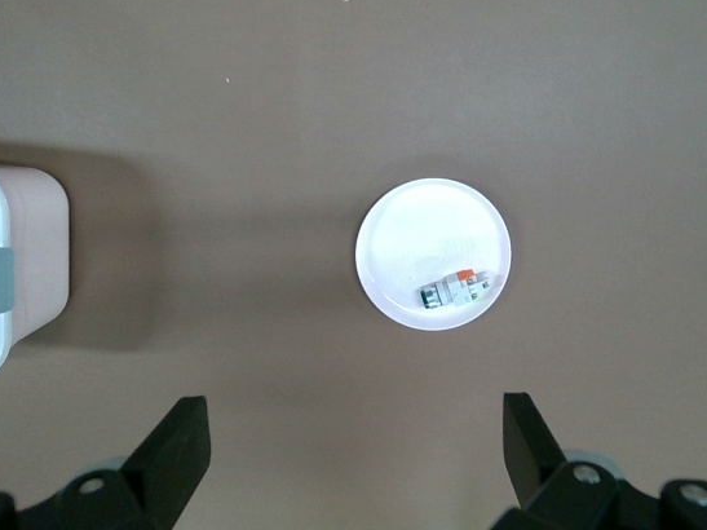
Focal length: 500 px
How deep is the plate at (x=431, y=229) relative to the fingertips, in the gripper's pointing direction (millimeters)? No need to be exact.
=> Approx. 444 millimeters
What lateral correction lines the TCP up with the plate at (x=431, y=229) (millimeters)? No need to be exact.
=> 65 millimeters to the right
